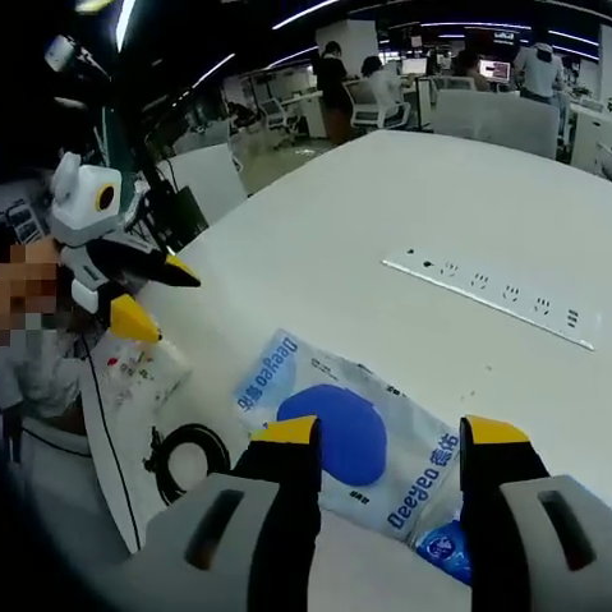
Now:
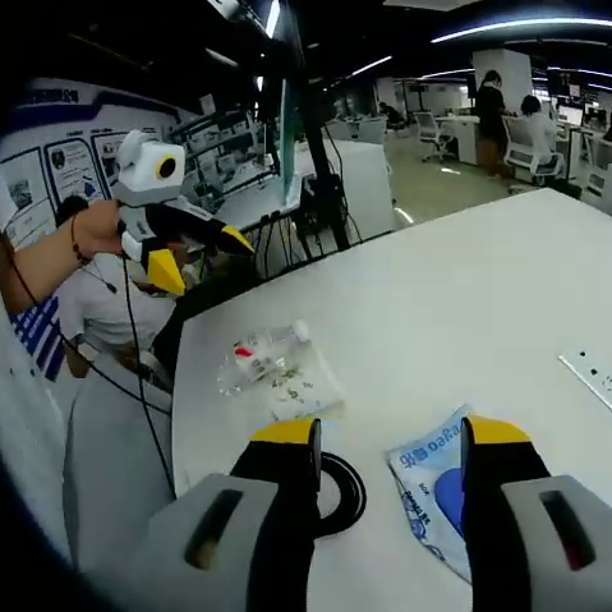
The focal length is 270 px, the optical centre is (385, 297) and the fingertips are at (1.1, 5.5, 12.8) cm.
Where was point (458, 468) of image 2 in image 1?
[291, 396]
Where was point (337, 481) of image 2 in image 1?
[201, 445]
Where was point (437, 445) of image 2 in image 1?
[265, 378]
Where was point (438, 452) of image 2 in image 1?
[270, 387]
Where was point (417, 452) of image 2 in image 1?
[250, 392]
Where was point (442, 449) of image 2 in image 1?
[272, 382]
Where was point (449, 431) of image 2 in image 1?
[270, 360]
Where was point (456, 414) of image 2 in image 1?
[274, 343]
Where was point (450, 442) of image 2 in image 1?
[278, 373]
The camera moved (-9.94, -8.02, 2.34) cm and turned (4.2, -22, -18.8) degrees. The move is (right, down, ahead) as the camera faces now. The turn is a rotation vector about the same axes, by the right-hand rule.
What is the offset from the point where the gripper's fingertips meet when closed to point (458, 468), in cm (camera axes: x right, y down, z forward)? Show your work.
Match in image 1: (291, 396)
Lens distortion: too large to triangulate
Depth by eye ≈ 22.4 cm
Right of the camera ≈ 7.3 cm
Down from the camera ≈ 17.2 cm
From the fingertips = (right, down, depth) - fingertips = (7.3, 17.2, 22.4) - (1.1, 5.5, 12.8) = (6.2, 11.7, 9.6) cm
If I closed now, would that point be between the fingertips? no
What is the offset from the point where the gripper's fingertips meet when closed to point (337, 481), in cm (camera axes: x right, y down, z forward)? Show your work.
Match in image 1: (201, 445)
Lens distortion: too large to triangulate
Depth by eye ≈ 23.7 cm
Right of the camera ≈ -5.1 cm
Down from the camera ≈ 19.7 cm
From the fingertips = (right, down, depth) - fingertips = (-5.1, 19.7, 23.7) - (1.1, 5.5, 12.8) = (-6.2, 14.2, 10.9) cm
If I closed now, would that point be between the fingertips? no
